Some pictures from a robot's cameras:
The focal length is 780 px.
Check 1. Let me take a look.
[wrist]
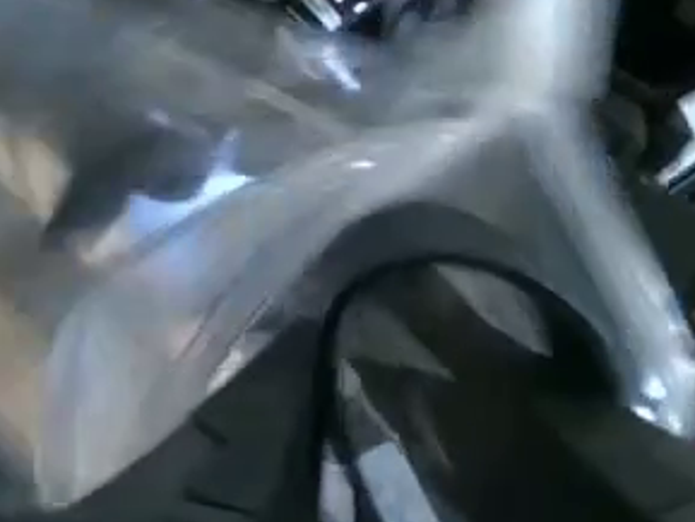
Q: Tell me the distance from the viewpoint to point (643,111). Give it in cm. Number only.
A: 16.2
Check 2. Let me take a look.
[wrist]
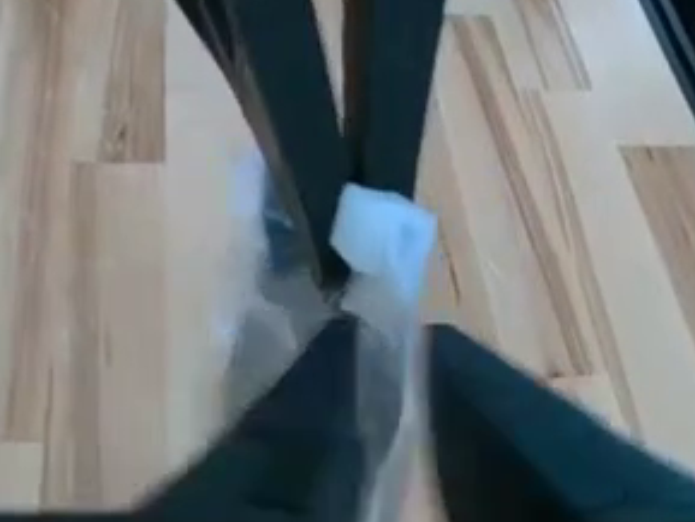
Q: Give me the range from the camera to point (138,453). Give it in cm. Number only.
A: 28.1
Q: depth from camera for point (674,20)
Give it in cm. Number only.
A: 45.2
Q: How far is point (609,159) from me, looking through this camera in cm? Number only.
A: 38.9
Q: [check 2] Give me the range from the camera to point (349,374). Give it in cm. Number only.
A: 8.7
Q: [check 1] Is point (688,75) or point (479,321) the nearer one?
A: point (479,321)
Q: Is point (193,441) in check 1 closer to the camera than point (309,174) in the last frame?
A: Yep
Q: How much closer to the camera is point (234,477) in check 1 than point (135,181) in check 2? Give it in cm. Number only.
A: 27.7
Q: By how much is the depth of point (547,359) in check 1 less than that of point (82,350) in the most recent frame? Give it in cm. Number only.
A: 20.6
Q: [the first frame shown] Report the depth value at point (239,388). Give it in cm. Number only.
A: 8.2
